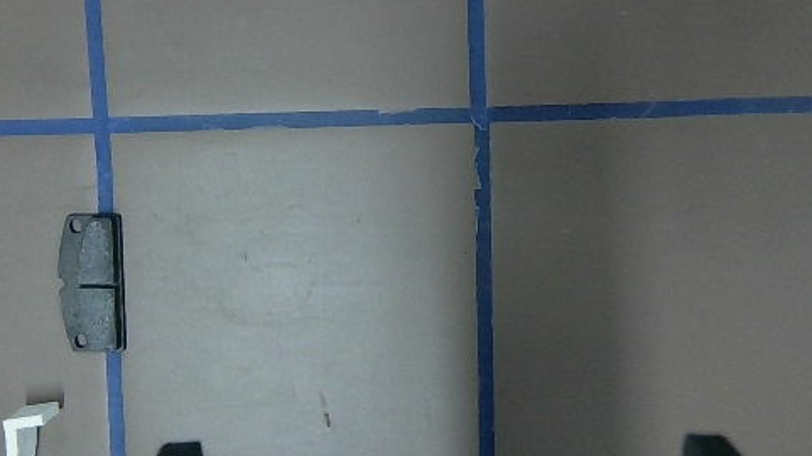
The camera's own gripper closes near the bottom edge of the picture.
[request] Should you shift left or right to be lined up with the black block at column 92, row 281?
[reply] left
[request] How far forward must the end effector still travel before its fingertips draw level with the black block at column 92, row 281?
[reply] 334 mm
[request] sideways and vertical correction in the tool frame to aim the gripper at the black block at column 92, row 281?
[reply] 197 mm to the left, 49 mm down
